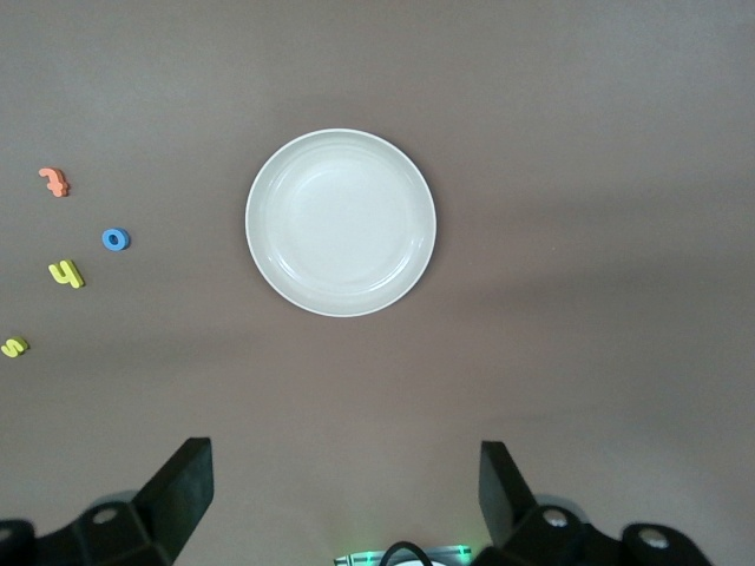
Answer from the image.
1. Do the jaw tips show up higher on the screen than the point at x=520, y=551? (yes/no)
Yes.
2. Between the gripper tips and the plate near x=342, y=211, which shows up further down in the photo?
The gripper tips.
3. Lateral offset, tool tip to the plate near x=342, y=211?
Left 0.026 meters.
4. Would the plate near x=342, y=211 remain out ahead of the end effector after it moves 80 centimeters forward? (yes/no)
No.
